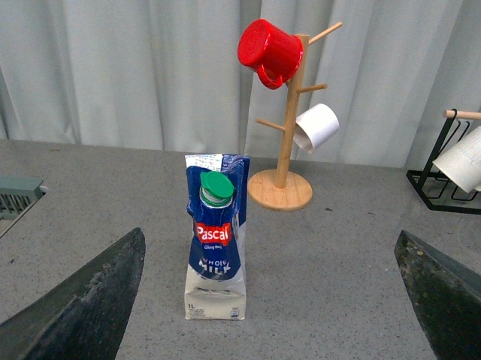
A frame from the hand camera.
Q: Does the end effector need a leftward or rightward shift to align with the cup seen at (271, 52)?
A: right
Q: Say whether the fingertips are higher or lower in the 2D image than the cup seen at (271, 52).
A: lower
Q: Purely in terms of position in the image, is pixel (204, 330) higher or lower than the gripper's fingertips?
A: lower
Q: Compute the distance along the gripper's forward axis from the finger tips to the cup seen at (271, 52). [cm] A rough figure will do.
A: approximately 36 centimeters
